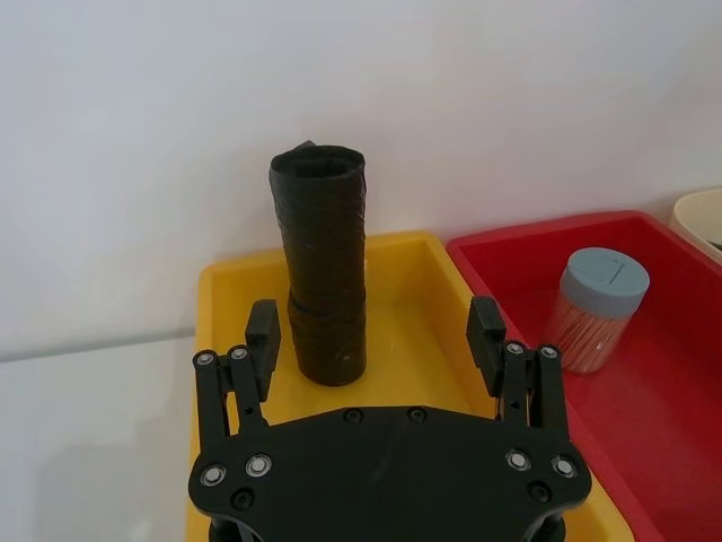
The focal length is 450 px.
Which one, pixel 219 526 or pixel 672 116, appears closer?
pixel 219 526

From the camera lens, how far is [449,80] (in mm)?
283

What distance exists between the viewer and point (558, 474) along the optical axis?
99mm

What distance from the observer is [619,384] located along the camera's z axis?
0.335m

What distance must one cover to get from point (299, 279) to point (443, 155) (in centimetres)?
14.1

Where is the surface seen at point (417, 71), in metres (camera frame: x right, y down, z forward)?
(0.036, -0.125, 0.276)

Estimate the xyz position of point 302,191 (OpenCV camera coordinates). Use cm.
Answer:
(-2.9, -4.1, 22.4)

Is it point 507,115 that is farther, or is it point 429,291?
point 429,291

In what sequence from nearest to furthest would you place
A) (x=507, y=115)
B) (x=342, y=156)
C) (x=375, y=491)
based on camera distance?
(x=375, y=491) < (x=342, y=156) < (x=507, y=115)

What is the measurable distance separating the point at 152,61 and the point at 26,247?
0.543ft

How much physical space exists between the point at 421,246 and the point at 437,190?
1.91 inches

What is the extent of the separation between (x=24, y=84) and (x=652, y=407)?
45.6 centimetres

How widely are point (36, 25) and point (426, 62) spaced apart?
215mm

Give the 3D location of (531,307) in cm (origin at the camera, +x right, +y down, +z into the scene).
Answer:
(15.2, 3.1, 39.0)

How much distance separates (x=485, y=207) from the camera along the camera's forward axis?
0.356m

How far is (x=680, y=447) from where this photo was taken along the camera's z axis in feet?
0.973

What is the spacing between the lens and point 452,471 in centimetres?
9.9

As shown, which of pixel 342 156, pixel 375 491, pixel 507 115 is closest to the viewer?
pixel 375 491

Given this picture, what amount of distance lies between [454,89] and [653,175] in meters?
0.213

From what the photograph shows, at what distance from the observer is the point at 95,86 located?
0.253 m

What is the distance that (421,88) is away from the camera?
28.4 cm

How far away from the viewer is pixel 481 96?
295mm

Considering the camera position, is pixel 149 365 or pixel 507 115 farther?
pixel 149 365
